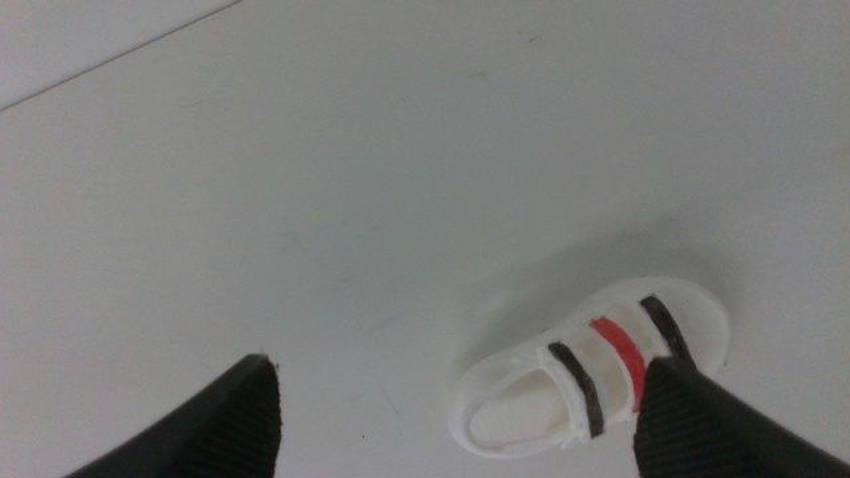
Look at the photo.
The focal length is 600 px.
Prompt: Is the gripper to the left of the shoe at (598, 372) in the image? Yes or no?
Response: yes

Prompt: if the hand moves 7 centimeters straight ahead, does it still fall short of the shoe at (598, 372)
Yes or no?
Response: yes

